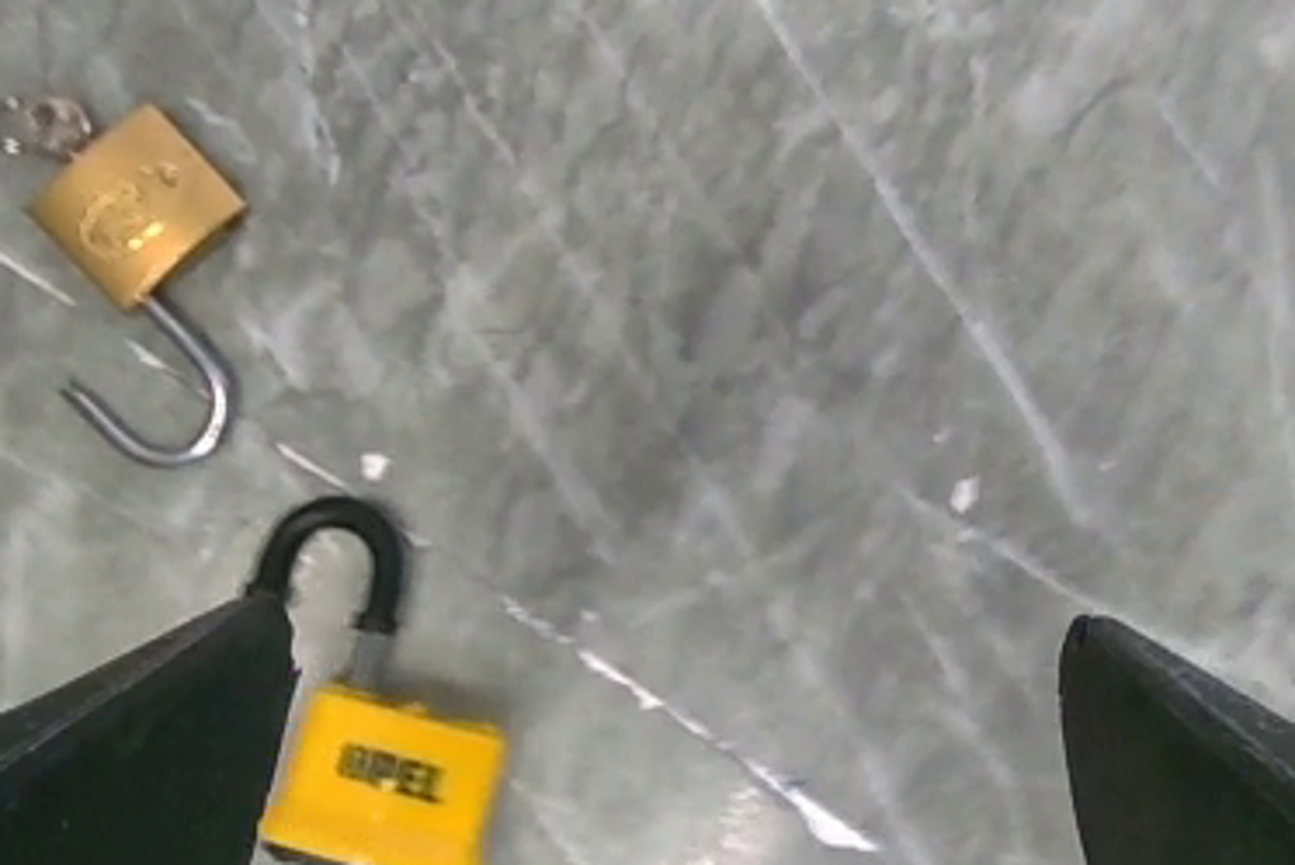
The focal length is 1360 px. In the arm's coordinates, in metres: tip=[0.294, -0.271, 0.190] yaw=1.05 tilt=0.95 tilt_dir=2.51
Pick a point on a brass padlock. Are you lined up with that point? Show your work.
Brass padlock: pixel (133, 203)
Where the gripper would land if lowered straight down: (597, 595)
Offset right in the image ~ -0.103 m
Offset up in the image ~ 0.086 m
Image right, in the arm's axes = (cos(yaw), sin(yaw)) = (cos(1.05), sin(1.05)) = (0.498, 0.867)
Image up, in the arm's axes = (-sin(yaw), cos(yaw)) = (-0.867, 0.498)
Move = offset right * image right + offset up * image up = -0.103 * (0.498, 0.867) + 0.086 * (-0.867, 0.498) = (-0.126, -0.046) m
Goal = tip + move = (0.294, -0.271) + (-0.126, -0.046) = (0.168, -0.317) m
Distance to move = sqrt((-0.126)**2 + (-0.046)**2) = 0.134 m
Lined up (within 0.02 m)? 0.134 >= 0.02, so no
